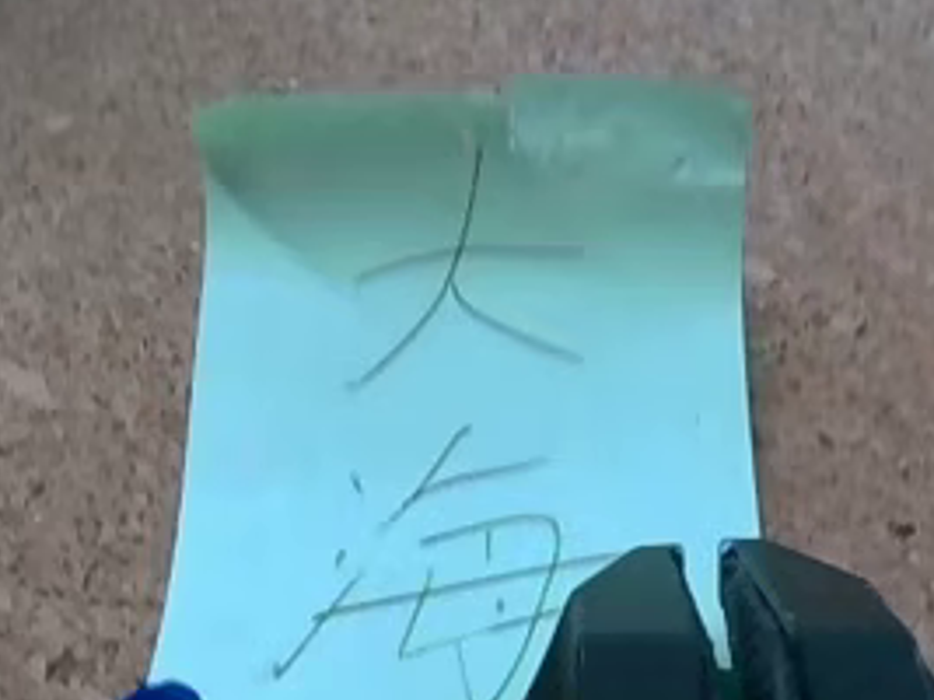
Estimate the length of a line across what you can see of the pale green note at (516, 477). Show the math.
Physical size ≈ 5.1 cm
Opposite edges: (187, 477), (750, 477)
Size in pixels = 750 − 187 = 563 px
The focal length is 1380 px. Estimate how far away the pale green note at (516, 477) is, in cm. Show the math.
Distance from the camera = focal length × physical size / size in pixels = 1380 × 5.1 / 563 = 12.5 cm
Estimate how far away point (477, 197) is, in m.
0.137
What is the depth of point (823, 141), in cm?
16.0
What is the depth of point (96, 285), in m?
0.146
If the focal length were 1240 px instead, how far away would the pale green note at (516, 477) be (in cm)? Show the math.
Distance from the camera = focal length × physical size / size in pixels = 1240 × 5.1 / 563 = 11.2 cm
